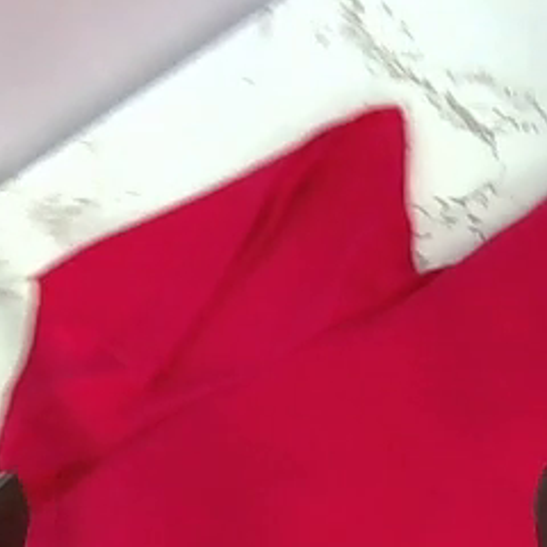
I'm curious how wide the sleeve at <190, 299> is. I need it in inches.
Around 3.1 inches.

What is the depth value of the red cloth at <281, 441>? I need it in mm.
Around 360 millimeters.

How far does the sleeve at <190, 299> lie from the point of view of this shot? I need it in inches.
Around 14.8 inches.

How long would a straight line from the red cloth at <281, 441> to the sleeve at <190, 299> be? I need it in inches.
Around 2.8 inches.

